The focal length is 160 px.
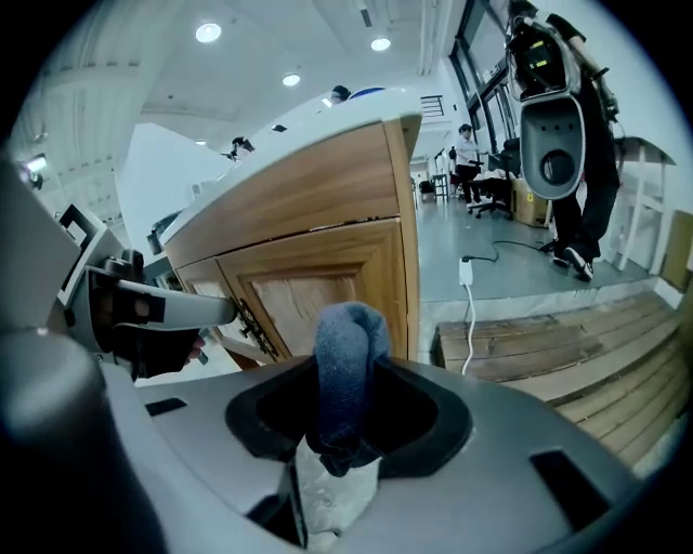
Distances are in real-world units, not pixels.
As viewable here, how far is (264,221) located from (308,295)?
0.338 feet

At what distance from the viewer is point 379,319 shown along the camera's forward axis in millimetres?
101

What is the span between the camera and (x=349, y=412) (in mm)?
84

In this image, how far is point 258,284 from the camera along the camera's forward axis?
0.736 ft

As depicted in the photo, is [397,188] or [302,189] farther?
[302,189]

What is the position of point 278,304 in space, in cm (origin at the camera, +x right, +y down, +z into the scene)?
(-10.3, 4.2, 23.3)

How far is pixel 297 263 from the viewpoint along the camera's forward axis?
0.175 meters

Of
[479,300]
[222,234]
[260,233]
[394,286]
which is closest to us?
[394,286]

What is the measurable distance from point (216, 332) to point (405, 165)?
58.6cm

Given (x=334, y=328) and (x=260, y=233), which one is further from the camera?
(x=260, y=233)

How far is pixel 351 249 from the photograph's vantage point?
14.8 centimetres

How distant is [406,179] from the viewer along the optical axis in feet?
0.351

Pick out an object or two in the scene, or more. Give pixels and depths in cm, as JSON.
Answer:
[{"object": "honey-coloured wooden cabinet doors", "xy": [309, 302], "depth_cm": 20.9}]

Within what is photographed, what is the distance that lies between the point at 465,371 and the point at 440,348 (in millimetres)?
120

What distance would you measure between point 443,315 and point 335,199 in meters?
0.610

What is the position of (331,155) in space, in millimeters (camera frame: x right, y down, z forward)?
(-13, -98, 115)

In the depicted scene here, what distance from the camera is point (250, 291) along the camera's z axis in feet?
0.772

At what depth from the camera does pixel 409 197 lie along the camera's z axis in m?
0.112
